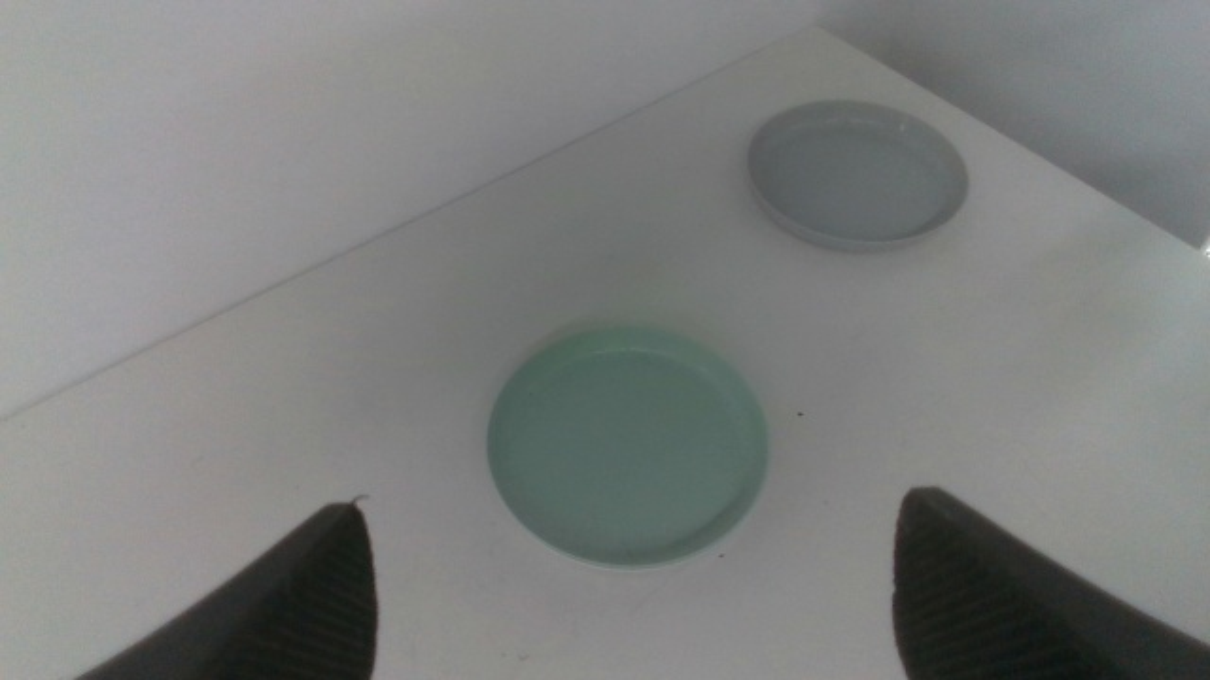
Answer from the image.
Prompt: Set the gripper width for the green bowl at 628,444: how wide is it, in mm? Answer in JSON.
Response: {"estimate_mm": 189}

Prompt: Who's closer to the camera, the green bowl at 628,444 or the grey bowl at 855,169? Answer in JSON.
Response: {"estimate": "green bowl"}

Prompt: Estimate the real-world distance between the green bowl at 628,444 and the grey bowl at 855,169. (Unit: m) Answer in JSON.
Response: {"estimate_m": 0.341}

